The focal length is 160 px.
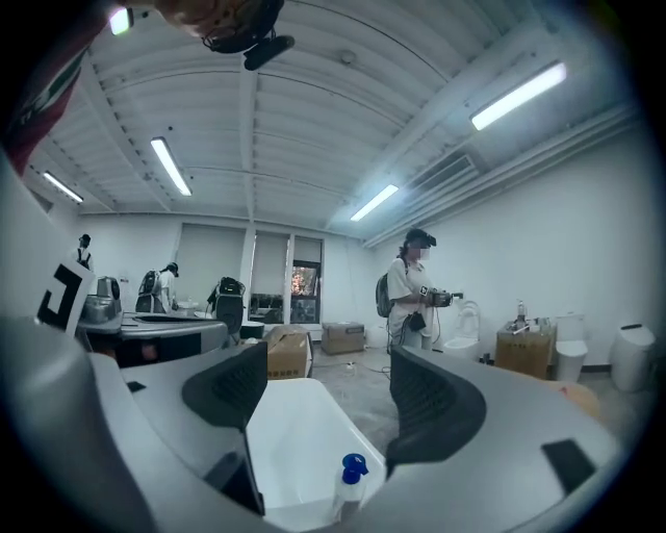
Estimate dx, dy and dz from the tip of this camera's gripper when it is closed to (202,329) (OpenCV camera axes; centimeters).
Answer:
(-11.2, 0.3, 1.2)

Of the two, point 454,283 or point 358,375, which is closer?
point 358,375

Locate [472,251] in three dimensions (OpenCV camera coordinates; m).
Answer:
(2.261, -0.287, 1.986)

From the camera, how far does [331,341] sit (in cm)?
264.9

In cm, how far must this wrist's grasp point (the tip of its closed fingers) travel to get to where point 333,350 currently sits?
288.6

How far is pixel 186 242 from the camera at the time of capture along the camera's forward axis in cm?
282.8

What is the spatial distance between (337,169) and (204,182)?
2.311m

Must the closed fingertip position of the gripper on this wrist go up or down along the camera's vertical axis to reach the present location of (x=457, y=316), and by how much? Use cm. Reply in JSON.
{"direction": "down", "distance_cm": 66.3}

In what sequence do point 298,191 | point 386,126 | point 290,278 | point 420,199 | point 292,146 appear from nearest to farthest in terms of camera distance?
point 386,126, point 292,146, point 420,199, point 298,191, point 290,278

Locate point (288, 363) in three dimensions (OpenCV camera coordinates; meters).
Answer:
(-0.433, 0.989, 1.482)

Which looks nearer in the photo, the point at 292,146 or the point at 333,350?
the point at 292,146

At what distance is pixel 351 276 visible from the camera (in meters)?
3.976

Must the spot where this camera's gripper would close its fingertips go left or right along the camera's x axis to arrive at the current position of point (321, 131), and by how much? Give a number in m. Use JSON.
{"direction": "left", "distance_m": 0.100}

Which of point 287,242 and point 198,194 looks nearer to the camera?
point 198,194

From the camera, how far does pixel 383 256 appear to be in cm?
401.1

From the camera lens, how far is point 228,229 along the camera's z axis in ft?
10.542

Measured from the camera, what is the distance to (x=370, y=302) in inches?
158.09

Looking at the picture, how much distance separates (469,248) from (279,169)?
323.0 centimetres

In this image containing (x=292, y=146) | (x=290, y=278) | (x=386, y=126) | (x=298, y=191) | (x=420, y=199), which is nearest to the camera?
(x=386, y=126)

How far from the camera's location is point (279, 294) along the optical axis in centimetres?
346.4

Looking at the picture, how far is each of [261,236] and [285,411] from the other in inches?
141.86

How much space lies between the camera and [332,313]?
11.966ft

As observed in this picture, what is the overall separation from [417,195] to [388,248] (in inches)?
69.16

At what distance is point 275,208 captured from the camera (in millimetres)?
3117

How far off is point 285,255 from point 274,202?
49.45 inches

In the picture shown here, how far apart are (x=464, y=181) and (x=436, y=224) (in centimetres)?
106.9

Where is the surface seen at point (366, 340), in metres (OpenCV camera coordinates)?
(0.756, 1.476, 3.048)
